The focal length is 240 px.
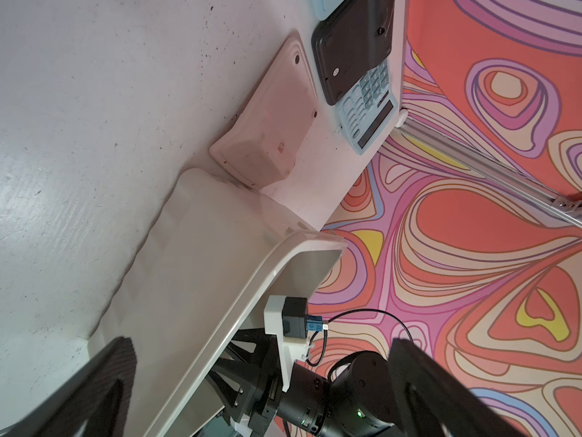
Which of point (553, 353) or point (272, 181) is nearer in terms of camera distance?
point (272, 181)

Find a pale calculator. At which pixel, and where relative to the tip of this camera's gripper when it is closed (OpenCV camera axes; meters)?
(263,120), offset (-0.022, -0.142, 0.150)

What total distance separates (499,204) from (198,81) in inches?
30.94

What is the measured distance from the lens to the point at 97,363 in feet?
0.226

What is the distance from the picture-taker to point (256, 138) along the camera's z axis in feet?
0.811

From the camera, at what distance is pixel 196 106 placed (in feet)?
0.697

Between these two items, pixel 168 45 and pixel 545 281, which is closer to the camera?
pixel 168 45

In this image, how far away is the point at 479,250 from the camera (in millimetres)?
677

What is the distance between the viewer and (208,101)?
21.8cm

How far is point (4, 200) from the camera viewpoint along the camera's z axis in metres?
0.146

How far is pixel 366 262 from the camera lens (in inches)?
30.30

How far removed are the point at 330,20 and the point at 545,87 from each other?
404mm

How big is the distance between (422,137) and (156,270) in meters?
0.783

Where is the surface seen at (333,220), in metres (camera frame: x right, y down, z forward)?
(0.139, 0.004, 0.823)

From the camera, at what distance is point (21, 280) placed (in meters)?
0.181

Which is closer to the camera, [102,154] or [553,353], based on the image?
[102,154]

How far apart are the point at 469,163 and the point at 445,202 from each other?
114 millimetres

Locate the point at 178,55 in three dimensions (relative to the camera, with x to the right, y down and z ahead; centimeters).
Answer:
(-8.5, -11.5, 17.7)
